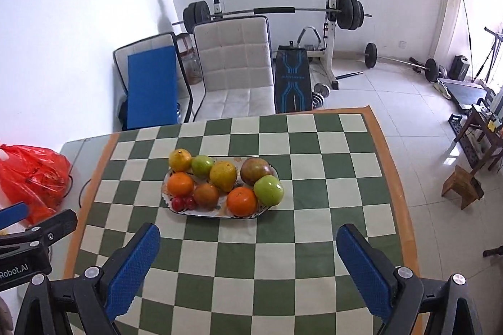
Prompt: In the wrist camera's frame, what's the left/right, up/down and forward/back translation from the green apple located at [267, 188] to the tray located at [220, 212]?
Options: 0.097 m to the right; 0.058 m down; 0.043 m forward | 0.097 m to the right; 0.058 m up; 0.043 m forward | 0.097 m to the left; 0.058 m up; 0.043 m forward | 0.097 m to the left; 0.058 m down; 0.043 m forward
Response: 0.097 m to the left; 0.058 m down; 0.043 m forward

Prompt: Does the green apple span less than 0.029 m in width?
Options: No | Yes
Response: No

